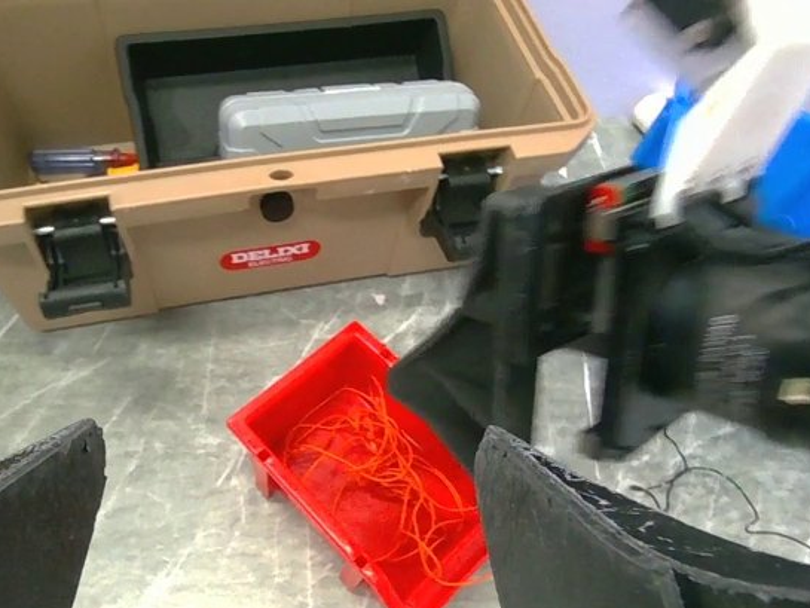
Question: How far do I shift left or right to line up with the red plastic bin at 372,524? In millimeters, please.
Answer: Right by 46 millimeters

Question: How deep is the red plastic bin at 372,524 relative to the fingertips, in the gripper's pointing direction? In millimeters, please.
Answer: 124 millimeters

